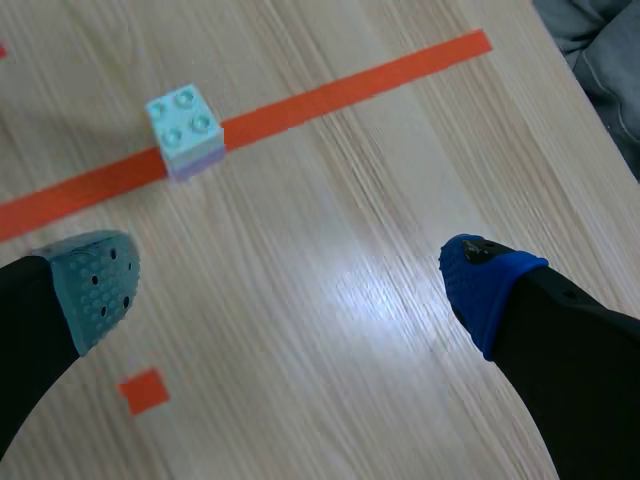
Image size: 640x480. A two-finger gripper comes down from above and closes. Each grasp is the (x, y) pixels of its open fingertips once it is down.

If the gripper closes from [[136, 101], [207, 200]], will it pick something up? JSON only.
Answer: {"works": true}

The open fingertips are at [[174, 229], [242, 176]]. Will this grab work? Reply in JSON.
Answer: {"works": false, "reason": "misses"}

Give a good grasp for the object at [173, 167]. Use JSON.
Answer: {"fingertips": [[141, 150], [237, 133]]}

